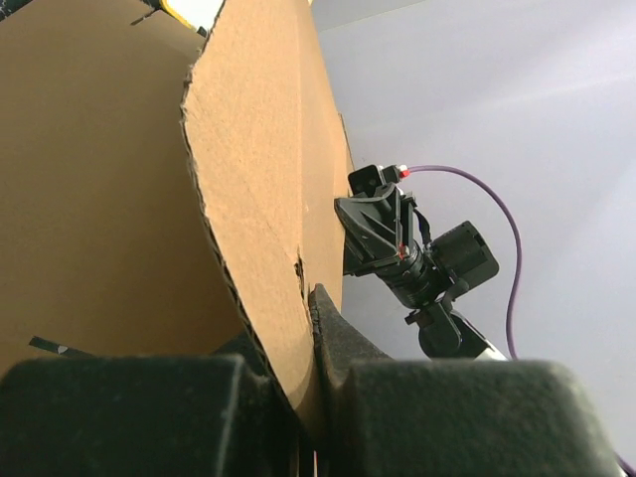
Query: Find the distance between the surface at (405, 251) and the surface at (566, 349). Measure in centimeters. A rough figure will do.
Result: 46
Query: Find the distance between the surface at (397, 239) and the surface at (406, 80). Measure in centimeters. A rough figure will do.
Result: 51
Query: Find the distance between the surface at (321, 308) and the surface at (485, 56). Measure in centimeters. A rough figure will do.
Result: 78
